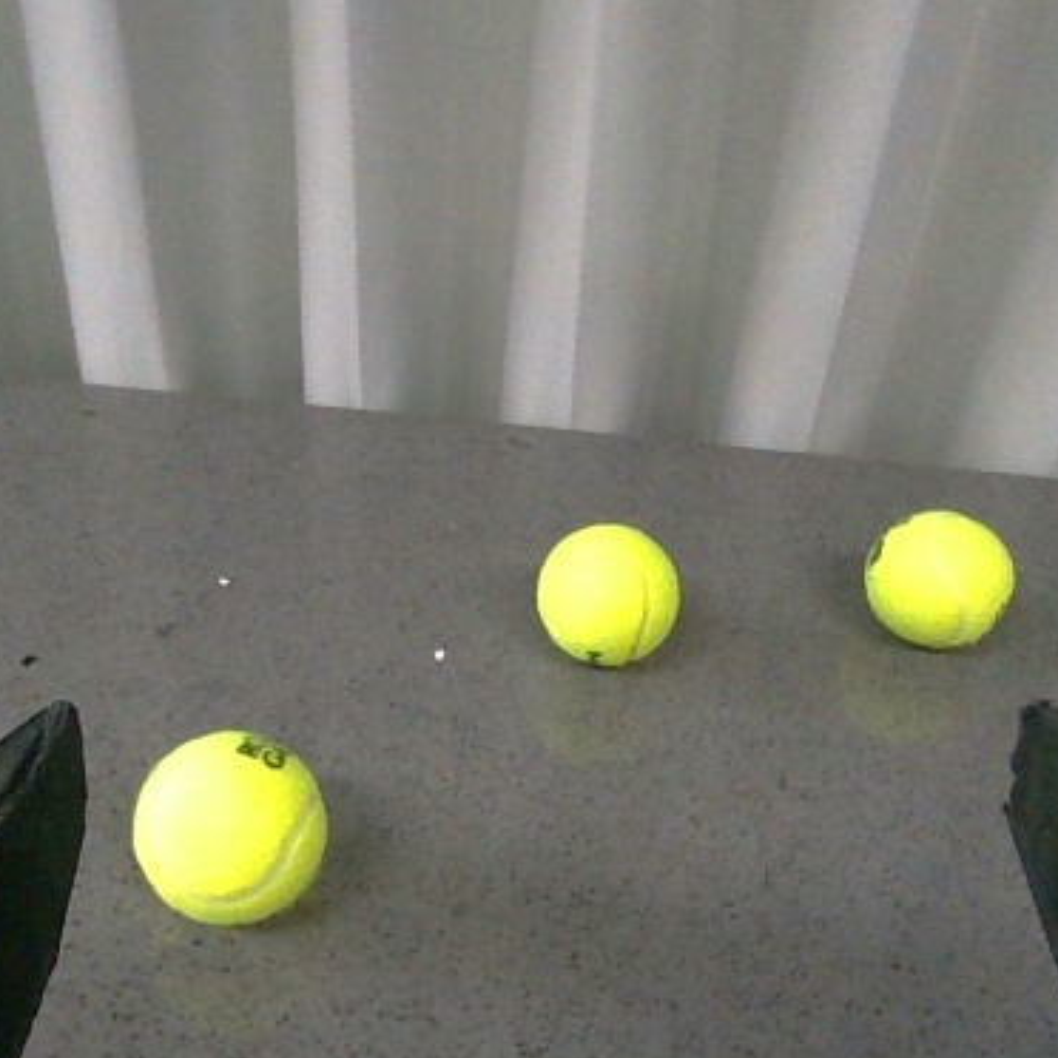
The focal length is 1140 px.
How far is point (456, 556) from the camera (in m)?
0.615
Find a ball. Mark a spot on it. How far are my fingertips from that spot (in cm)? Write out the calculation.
Where the fingertips would meet: pixel (533, 753), depth ≈ 10.2 cm
Ball: pixel (228, 817), depth ≈ 37.5 cm
Forward = object depth - fingertip depth = 37.5 - 10.2 = 27.3 cm
Right of the fingertips ≈ -7.7 cm
Down from the fingertips ≈ 7.9 cm
Straight-line distance = √(forward² + right² + down²) = √(27.3² + (-7.7)² + 7.9²) = 29.4 cm
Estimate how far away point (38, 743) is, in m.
0.090
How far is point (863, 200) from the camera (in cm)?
64.4
